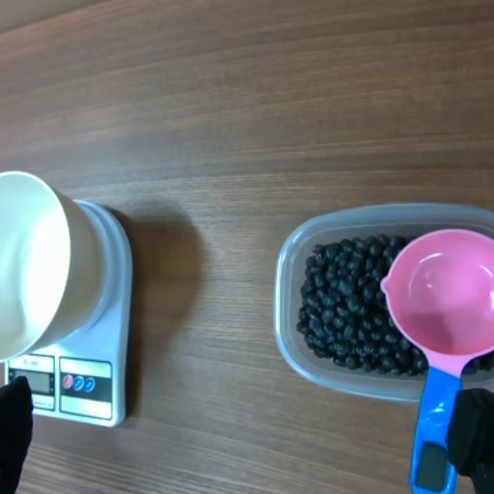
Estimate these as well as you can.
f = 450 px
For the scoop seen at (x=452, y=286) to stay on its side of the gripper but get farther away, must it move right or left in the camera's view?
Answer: Right.
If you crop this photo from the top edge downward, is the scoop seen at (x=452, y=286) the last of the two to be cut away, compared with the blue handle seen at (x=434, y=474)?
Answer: No.
